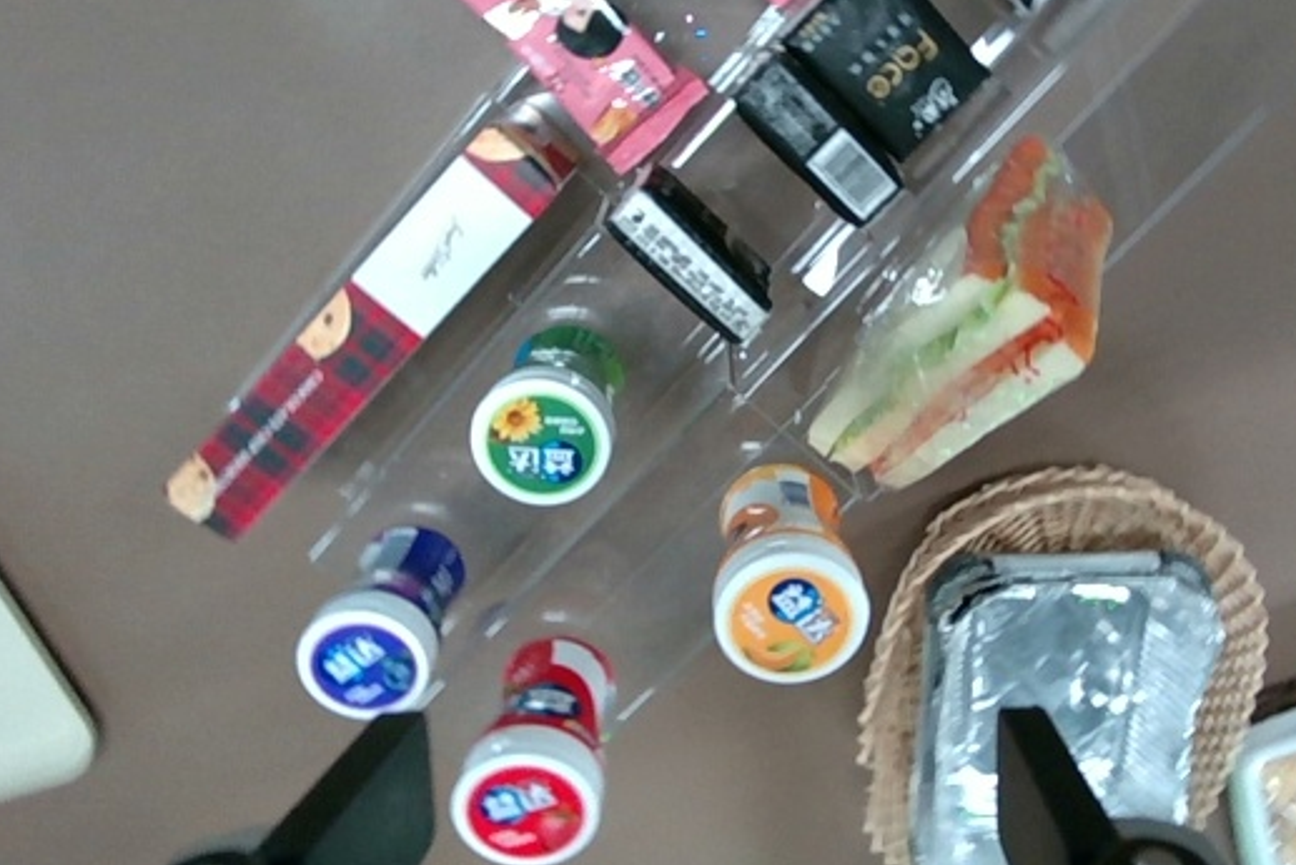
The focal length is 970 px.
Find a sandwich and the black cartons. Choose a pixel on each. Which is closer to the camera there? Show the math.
Sandwich: at (981, 329), depth ≈ 29.3 cm
Black cartons: at (883, 66), depth ≈ 38.7 cm
Comparison: 29.3 < 38.7
Closer to the camera: sandwich
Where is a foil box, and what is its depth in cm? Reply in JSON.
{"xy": [1071, 698], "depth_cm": 57.9}
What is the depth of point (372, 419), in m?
0.53
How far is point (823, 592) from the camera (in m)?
0.34
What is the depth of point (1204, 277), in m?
0.55
